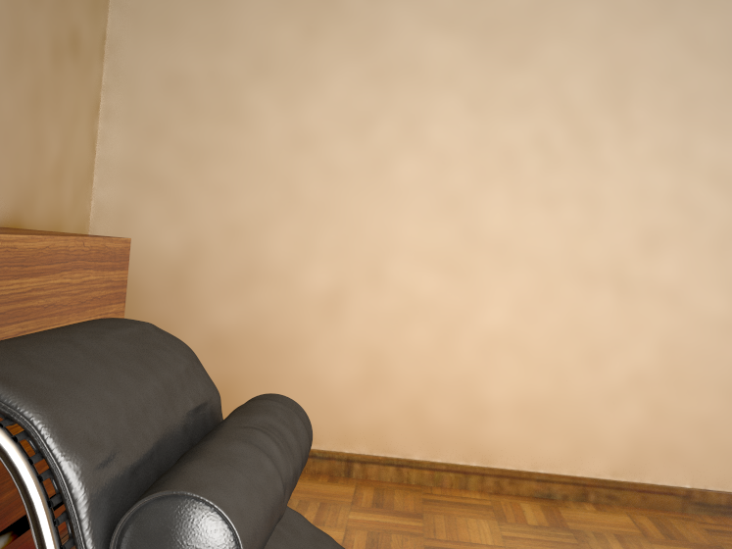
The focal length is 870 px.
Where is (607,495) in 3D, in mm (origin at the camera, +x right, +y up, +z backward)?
(949, -868, -3479)

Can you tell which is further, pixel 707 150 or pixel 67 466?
pixel 707 150

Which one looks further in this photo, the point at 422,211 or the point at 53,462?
the point at 422,211

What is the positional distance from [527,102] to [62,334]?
8.80 ft

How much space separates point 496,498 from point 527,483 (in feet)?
0.52

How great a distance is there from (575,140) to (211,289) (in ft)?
5.21

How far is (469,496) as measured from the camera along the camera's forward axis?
3.42 meters

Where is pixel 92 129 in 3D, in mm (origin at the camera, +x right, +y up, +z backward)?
(-1113, 588, -3478)

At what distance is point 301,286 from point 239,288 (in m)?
0.25

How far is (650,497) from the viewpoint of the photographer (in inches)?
137

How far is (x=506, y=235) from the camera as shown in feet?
11.4

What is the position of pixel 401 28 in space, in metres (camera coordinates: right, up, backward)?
(0.14, 0.99, -3.46)

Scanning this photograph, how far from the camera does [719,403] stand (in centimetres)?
345

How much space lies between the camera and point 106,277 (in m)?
2.55

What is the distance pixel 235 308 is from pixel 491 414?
111cm

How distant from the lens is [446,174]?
11.4ft

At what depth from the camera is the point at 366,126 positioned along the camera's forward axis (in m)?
3.48

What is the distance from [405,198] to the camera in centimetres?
348

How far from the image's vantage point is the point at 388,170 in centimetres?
349

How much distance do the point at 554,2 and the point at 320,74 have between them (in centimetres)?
98
